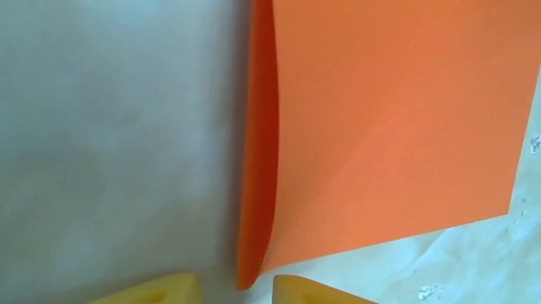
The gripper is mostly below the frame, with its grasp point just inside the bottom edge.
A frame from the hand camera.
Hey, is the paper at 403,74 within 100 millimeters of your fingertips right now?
yes

